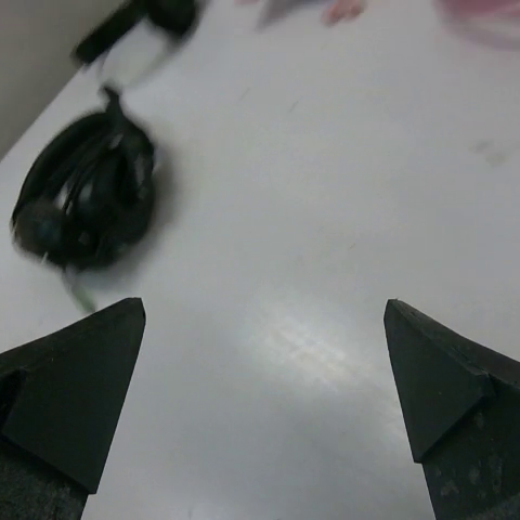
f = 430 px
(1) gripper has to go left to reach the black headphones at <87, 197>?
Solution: Yes.
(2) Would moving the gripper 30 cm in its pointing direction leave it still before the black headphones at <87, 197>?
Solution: No.
